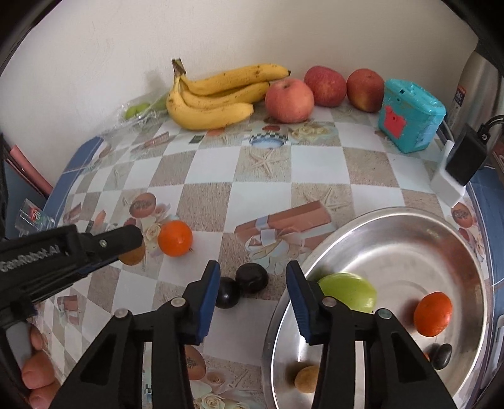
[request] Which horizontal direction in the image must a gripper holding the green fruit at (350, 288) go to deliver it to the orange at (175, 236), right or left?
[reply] left
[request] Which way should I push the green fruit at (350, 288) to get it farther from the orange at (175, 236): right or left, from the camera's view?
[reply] right
